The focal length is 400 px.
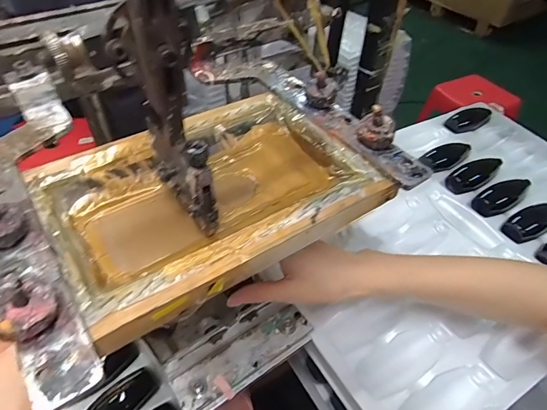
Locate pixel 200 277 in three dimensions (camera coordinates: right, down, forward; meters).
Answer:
(-0.044, 0.044, 0.244)

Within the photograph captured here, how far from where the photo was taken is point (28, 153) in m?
0.311

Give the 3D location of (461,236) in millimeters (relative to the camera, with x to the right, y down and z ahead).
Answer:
(240, 40, 510)

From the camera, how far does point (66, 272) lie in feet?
0.796

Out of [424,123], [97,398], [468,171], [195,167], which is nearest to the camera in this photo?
[195,167]

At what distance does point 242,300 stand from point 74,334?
168 millimetres

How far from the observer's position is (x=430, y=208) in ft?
1.777

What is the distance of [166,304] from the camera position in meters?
0.232

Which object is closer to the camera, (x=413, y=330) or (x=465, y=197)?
(x=413, y=330)

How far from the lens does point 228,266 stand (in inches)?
9.91

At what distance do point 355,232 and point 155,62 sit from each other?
358 mm

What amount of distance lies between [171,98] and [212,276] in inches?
4.37

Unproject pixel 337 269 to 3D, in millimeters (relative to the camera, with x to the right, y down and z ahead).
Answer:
(58, 59, 364)

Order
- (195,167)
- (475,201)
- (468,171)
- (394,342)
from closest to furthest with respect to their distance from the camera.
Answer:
(195,167)
(394,342)
(475,201)
(468,171)

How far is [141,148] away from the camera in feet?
1.068

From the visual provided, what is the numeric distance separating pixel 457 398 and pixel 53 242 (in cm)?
36.5

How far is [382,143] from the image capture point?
32.3 cm

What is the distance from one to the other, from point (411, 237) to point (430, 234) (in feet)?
0.084

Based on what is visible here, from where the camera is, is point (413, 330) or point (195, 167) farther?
point (413, 330)

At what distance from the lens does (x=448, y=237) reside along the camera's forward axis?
20.05 inches

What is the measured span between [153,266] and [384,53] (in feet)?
1.881

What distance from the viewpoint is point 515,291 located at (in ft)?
1.183

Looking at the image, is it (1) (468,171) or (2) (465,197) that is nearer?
(2) (465,197)
